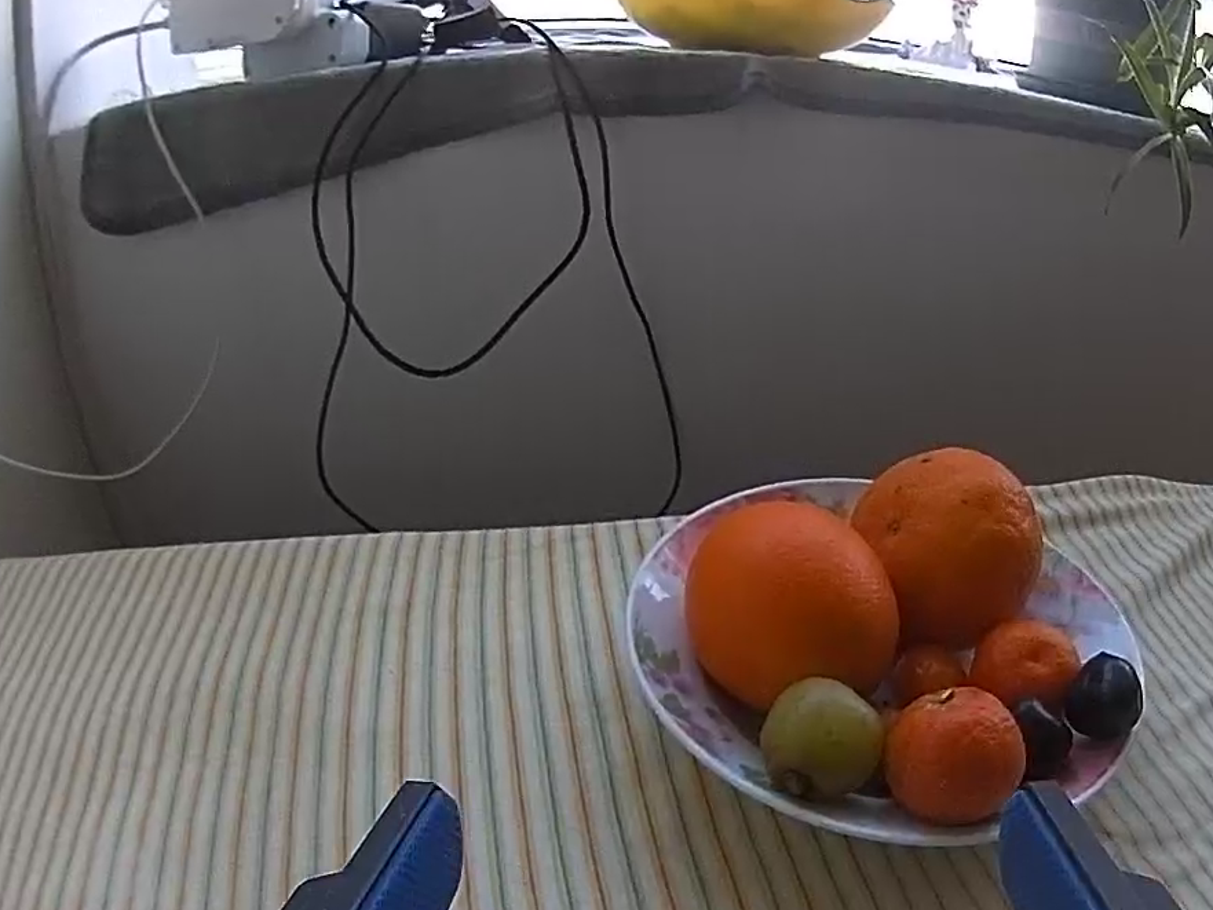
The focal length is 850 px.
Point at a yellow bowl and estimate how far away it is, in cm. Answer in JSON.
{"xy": [749, 7], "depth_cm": 43.8}
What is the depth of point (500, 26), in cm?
44.7
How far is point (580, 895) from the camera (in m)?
0.23
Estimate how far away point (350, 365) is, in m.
0.49
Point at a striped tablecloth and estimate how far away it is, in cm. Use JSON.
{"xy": [198, 755], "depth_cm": 24.7}
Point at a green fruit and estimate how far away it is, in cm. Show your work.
Position in the image: (821, 737)
Endpoints: (763, 725), (880, 754)
Size in the image = sqrt((880 - 763)^2 + (754 - 725)^2) = 121 px
Real size ≈ 3.3 cm
Distance = focal length * real size / size in the image = 850 * 3.3 / 121 = 23.2 cm
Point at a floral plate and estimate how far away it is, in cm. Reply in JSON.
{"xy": [660, 603], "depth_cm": 28.9}
